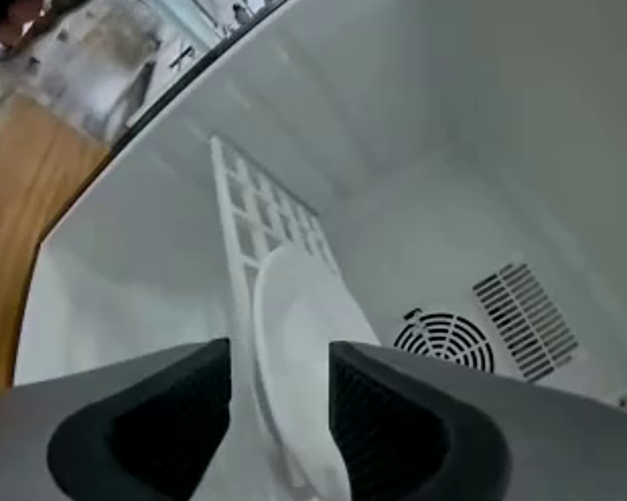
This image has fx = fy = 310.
Input: 190 millimetres — is the surface at x=325, y=181 closer than that to the camera? Answer in JSON.
Output: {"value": false}
Input: I'd like the distance from the camera to the fan. Measure in millimeters. Answer in JSON.
Output: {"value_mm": 255}
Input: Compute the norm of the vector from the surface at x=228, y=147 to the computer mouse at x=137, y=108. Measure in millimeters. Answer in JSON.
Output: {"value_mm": null}
